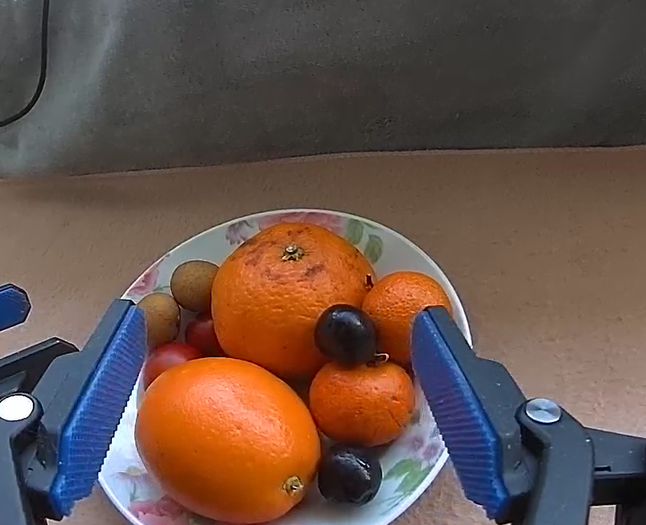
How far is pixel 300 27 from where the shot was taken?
232 millimetres

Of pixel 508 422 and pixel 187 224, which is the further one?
pixel 187 224

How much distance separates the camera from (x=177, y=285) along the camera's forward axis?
0.239m

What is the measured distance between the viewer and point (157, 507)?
18.2 cm

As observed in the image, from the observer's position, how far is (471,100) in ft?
0.847

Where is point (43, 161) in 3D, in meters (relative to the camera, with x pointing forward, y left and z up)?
(0.340, 0.221, 0.075)

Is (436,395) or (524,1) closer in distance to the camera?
(436,395)

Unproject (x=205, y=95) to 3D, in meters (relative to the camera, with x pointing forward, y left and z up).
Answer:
(0.268, 0.068, 0.096)

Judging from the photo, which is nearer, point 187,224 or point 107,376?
point 107,376

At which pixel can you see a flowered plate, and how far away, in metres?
(398,240), 0.241 metres

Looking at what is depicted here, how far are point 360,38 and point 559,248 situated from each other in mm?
153

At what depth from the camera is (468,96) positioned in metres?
0.256

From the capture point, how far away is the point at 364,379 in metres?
0.182

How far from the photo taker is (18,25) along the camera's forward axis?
25.8cm

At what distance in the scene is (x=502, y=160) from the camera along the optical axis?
28.0cm

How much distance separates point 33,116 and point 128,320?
30.1cm

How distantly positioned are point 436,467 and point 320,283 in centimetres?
8.7

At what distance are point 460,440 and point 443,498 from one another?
4.73 inches
